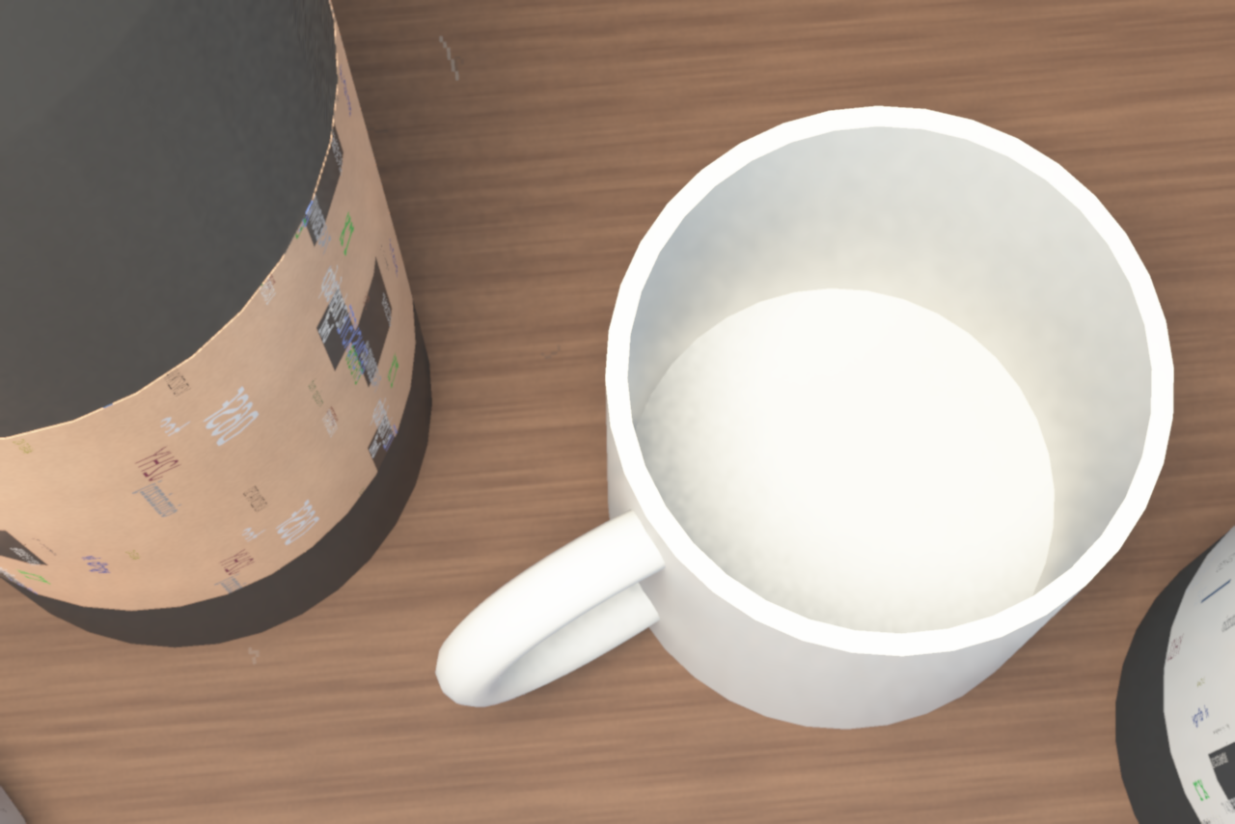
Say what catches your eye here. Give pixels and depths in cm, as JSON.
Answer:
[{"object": "mug", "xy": [853, 426], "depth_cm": 43.9}]

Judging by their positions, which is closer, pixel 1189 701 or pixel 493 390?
pixel 1189 701

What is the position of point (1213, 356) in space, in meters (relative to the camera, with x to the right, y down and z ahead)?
(0.107, -0.010, 0.446)

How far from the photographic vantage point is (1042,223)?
377 millimetres

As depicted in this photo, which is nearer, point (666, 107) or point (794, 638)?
point (794, 638)

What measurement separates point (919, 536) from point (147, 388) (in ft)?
0.607

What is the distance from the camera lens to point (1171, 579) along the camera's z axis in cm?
43.7

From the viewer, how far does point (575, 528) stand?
0.439 m

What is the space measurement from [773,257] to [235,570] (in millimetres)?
105

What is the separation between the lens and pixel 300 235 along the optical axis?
29.2cm

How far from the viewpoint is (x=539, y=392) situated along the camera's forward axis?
1.459 feet

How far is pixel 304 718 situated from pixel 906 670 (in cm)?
11.9

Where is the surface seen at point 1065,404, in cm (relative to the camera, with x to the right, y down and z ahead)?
(7.5, -0.1, 41.6)

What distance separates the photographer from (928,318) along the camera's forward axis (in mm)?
444

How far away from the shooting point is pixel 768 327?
1.455 feet

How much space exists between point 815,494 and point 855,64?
83 millimetres

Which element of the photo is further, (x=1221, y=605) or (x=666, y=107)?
(x=666, y=107)

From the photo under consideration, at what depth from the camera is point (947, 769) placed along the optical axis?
0.429 meters
